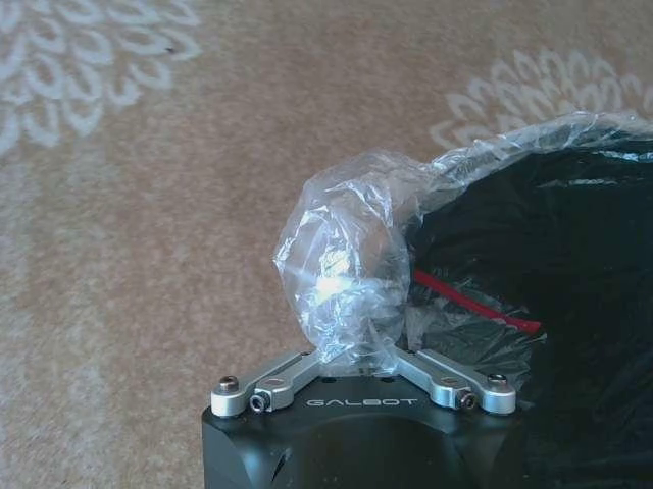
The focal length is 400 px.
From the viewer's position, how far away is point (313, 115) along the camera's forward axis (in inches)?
19.04

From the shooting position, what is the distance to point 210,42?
19.27 inches

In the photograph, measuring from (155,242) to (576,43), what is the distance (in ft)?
2.116

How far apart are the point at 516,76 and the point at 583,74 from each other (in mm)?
108

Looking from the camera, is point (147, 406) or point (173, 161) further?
point (173, 161)

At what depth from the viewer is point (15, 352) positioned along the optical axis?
0.364 metres

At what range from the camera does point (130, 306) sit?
391 mm

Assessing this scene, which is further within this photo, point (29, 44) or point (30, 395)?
point (29, 44)

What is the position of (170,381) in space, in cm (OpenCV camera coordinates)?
(-14.8, 12.4, 37.8)

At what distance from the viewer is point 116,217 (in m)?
0.412

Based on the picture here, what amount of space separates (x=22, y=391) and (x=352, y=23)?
0.555m

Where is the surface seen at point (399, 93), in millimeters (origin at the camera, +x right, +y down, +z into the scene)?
(92, -201, 512)

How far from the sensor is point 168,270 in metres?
0.406

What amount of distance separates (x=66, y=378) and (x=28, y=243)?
13.8 cm

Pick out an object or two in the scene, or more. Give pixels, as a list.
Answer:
- liner [348,274]
- thin red strip [469,302]

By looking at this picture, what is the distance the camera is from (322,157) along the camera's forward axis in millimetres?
470

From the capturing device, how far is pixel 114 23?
47.5 centimetres
